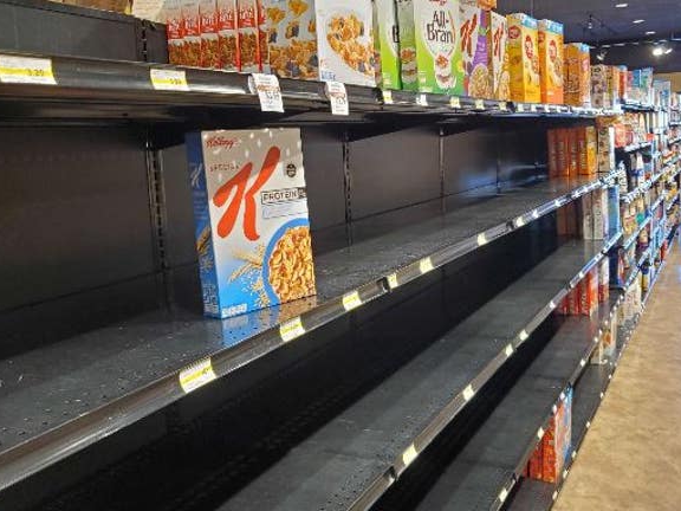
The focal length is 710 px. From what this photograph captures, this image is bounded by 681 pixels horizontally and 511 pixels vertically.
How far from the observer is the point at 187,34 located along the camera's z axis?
1.62m

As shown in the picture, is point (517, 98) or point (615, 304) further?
point (615, 304)

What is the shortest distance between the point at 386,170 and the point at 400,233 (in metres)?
0.71

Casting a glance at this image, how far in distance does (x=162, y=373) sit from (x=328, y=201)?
1532mm

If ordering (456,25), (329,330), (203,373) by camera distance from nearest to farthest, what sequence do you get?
(203,373) → (456,25) → (329,330)

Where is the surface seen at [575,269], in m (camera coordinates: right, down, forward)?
(1.21, 0.07, 3.64)

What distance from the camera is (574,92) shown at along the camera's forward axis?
374cm

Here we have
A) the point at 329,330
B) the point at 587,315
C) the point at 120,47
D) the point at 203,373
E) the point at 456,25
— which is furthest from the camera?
the point at 587,315

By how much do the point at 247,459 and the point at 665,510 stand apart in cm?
215

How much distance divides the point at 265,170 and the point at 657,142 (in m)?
7.24

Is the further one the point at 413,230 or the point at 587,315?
the point at 587,315

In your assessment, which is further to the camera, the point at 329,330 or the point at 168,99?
the point at 329,330

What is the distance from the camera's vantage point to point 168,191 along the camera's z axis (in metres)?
1.83

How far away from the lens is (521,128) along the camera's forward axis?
459 cm

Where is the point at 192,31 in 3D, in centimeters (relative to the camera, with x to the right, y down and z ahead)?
(-33, -51, 159)

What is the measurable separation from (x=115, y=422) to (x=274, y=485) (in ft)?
2.37

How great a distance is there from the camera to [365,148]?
2.76 metres

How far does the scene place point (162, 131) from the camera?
1765 mm

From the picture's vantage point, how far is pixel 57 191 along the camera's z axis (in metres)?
1.55

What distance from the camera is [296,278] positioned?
1.46m

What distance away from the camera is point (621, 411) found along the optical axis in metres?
4.10

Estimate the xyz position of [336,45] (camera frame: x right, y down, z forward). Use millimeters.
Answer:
(-9, -440, 1479)

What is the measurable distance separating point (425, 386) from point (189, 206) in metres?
0.87
